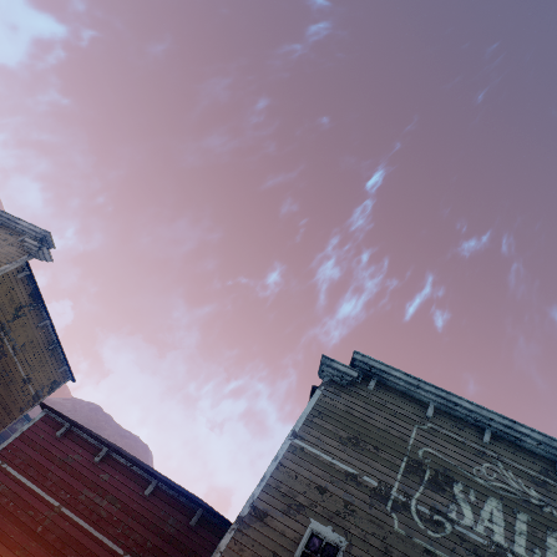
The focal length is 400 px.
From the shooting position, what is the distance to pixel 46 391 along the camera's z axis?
21.3 meters

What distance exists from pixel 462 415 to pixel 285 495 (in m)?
6.03

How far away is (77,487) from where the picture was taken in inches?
469

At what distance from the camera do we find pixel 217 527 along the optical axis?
11238mm

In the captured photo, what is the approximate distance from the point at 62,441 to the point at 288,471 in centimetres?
821

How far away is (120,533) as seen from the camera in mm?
10922

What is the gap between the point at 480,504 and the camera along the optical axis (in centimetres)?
958

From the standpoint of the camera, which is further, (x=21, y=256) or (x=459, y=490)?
(x=21, y=256)

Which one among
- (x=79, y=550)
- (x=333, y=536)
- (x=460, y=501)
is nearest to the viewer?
(x=333, y=536)

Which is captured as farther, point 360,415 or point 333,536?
point 360,415

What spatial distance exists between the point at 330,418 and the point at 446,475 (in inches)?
136

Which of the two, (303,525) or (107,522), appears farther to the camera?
(107,522)

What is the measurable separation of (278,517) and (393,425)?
4.36 meters

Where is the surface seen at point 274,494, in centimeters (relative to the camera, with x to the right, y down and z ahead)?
(-7, 543, 941)

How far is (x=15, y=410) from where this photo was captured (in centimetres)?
1985

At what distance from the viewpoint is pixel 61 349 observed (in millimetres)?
20973

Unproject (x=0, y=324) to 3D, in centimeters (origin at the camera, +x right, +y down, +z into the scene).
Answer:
(-1227, 219, 1782)

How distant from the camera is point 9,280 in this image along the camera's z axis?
17.6 meters

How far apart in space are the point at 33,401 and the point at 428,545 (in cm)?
2035

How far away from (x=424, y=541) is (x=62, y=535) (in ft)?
32.5

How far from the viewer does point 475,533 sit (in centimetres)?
897

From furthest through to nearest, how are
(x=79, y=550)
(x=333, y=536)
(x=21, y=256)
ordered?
(x=21, y=256), (x=79, y=550), (x=333, y=536)

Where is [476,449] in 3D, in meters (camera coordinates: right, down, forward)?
(5.73, 4.98, 10.87)
